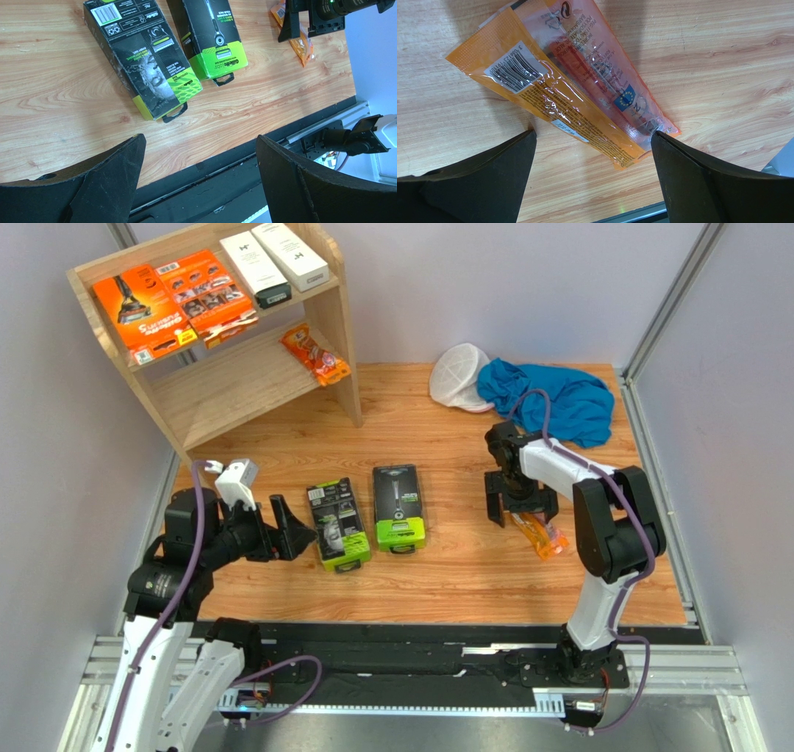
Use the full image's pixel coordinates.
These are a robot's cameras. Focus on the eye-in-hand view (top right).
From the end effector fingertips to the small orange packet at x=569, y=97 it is 5 centimeters.
